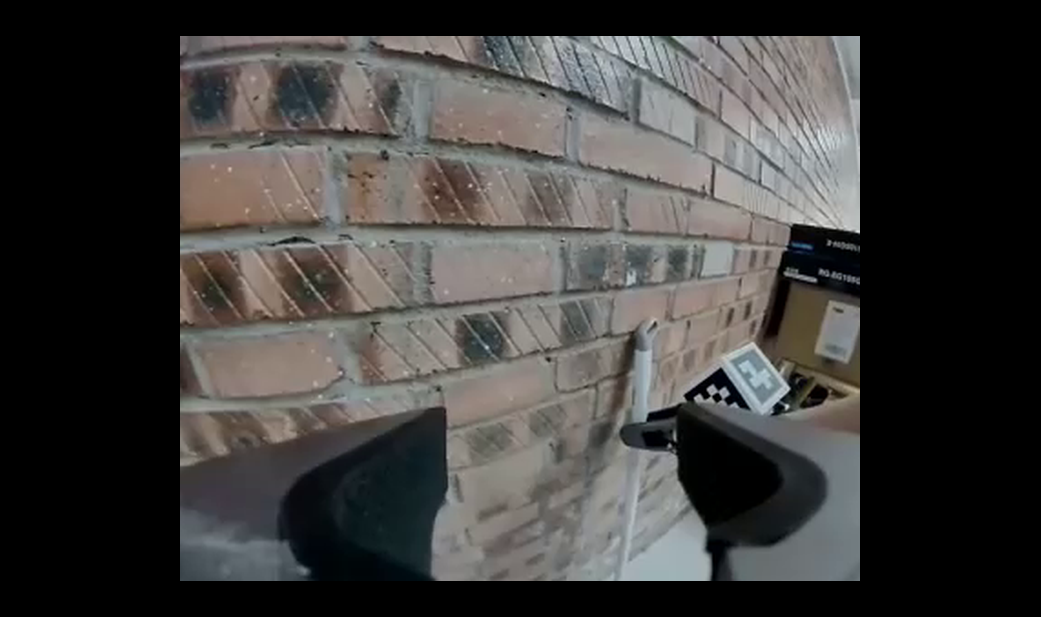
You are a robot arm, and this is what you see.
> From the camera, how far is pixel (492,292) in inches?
8.9
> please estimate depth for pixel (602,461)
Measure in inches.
15.7
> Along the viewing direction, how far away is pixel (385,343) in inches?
8.0
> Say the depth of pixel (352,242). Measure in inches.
6.7
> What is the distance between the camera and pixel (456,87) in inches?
6.2
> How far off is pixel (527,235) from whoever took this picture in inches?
8.7
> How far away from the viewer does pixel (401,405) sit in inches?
8.9
